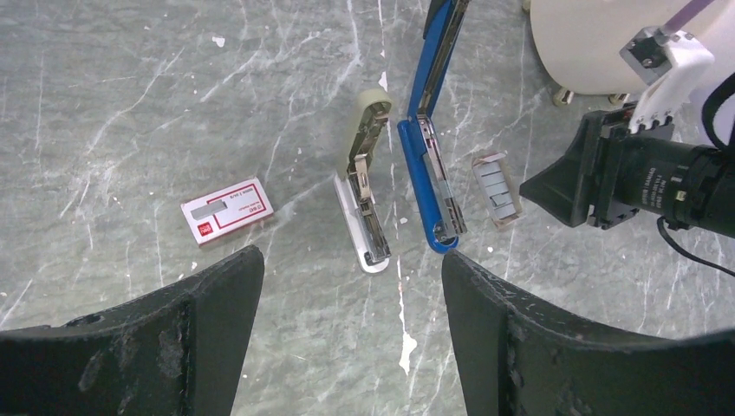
How far does the camera sit from the small red-and-white box?
A: 58.5 cm B: 105.7 cm C: 191.1 cm D: 32.4 cm
Answer: D: 32.4 cm
How far does the camera sit from the blue stapler?
A: 19.5 cm B: 39.3 cm C: 160.2 cm D: 79.4 cm
Answer: B: 39.3 cm
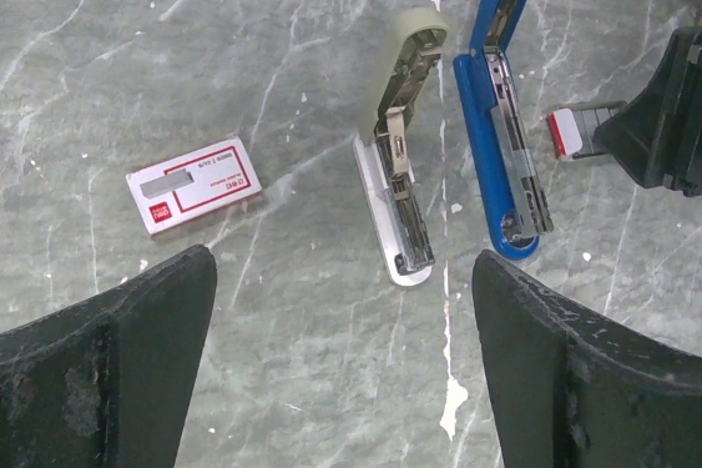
How far does the camera sit from the blue stapler?
A: 36.9 cm B: 54.1 cm
Answer: A: 36.9 cm
How far does the camera sit from the small red-and-white box at x=201, y=180?
A: 31.3 cm B: 14.3 cm C: 150.1 cm D: 68.5 cm
Answer: A: 31.3 cm
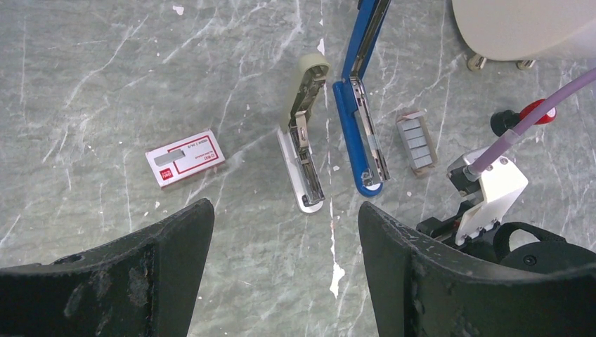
How far does the camera sit from the small red-and-white box?
A: 54.8 cm B: 99.1 cm C: 30.3 cm
Answer: C: 30.3 cm
How far does the camera sit from the blue stapler?
A: 79.3 cm B: 37.6 cm
Answer: B: 37.6 cm
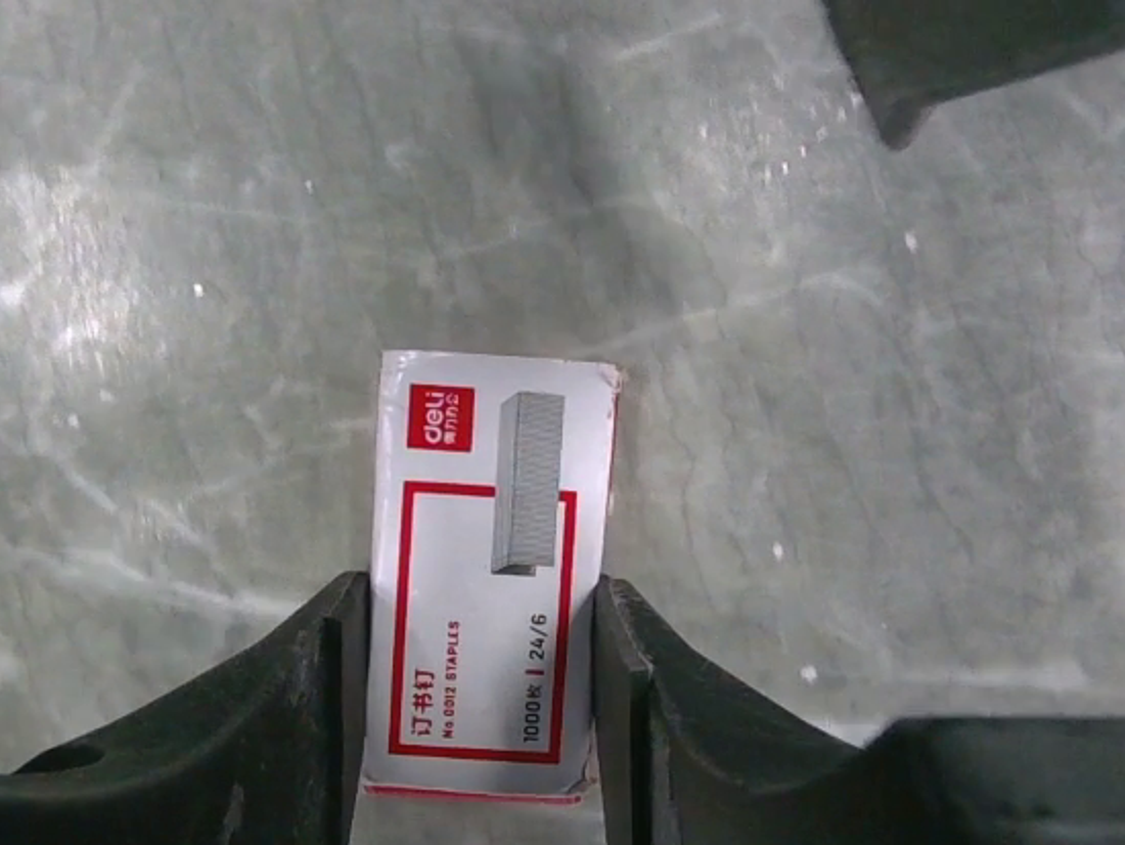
How far does the camera sit from the box?
A: 21.3 cm B: 50.6 cm C: 13.8 cm D: 32.8 cm
Answer: C: 13.8 cm
